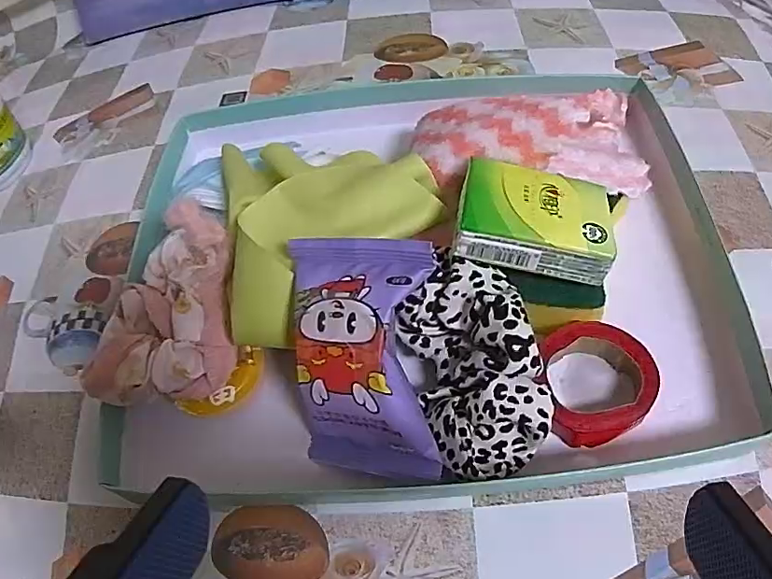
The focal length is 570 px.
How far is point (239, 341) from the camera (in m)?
0.22
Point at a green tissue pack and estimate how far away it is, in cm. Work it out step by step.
Location: (540, 218)
Opposite edges: (459, 205), (613, 238)
Apparent span = √((613 - 459)² + (238 - 205)²) = 157 px
Actual span ≈ 6.3 cm
Distance = focal length · actual span / apparent span = 570 · 6.3 / 157 = 22.9 cm
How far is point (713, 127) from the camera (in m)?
0.34
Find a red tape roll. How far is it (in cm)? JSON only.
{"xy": [600, 386], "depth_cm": 25.0}
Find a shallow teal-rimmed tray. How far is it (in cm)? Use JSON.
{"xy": [693, 279], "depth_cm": 27.4}
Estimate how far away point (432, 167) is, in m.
0.25
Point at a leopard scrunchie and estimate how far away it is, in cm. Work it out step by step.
Location: (479, 376)
Opposite edges: (433, 250), (514, 473)
Apparent span = √((514 - 433)² + (473 - 250)²) = 237 px
Actual span ≈ 9.9 cm
Distance = focal length · actual span / apparent span = 570 · 9.9 / 237 = 23.8 cm
